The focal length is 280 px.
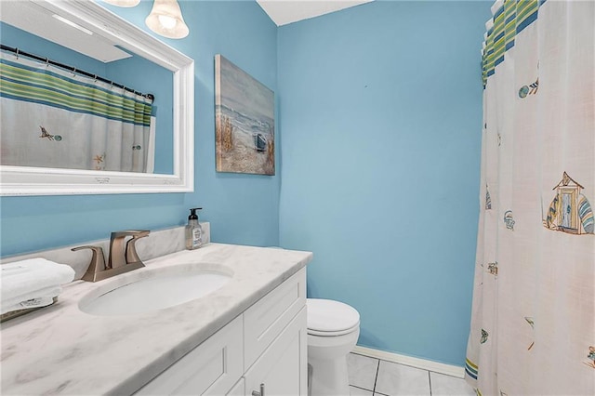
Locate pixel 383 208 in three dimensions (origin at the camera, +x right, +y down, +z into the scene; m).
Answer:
(0.57, 0.07, 1.83)

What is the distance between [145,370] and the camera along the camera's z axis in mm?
428

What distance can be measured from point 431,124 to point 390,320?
1.29 m

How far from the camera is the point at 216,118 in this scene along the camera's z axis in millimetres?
1457

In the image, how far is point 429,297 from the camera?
5.69ft

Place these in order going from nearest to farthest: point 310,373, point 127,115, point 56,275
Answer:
1. point 56,275
2. point 127,115
3. point 310,373

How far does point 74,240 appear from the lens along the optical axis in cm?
86

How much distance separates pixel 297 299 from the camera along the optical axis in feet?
3.46

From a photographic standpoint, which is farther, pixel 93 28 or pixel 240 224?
pixel 240 224

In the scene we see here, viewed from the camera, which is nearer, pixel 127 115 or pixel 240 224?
pixel 127 115

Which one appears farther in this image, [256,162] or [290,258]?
[256,162]

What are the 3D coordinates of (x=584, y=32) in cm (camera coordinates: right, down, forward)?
(75, -43, 72)

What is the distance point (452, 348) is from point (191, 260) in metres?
1.65

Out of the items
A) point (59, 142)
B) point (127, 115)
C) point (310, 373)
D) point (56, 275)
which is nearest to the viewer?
point (56, 275)

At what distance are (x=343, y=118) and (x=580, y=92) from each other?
130 cm

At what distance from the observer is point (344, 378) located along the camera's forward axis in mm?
1450

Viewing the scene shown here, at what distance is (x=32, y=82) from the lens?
0.76m

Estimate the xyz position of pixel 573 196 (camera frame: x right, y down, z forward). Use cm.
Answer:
(73, 0, 73)

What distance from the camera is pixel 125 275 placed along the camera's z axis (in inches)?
34.3

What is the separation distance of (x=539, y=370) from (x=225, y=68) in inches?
69.8

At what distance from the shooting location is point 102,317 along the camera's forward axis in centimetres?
59

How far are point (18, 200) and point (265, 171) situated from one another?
1.28m

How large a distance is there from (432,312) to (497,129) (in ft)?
3.73
